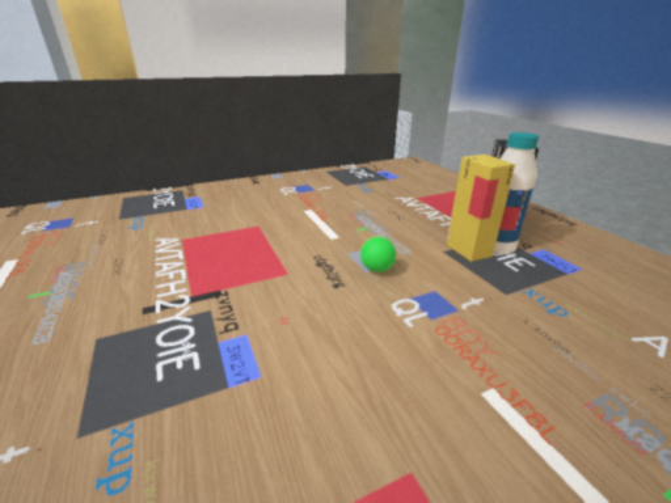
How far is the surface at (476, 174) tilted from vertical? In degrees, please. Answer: about 0°
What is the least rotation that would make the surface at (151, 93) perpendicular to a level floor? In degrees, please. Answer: about 0°
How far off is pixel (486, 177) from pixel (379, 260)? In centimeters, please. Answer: about 14 cm
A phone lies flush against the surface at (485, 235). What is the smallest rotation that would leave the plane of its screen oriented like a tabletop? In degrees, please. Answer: about 90°
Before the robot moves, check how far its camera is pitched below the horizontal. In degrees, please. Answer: about 29°
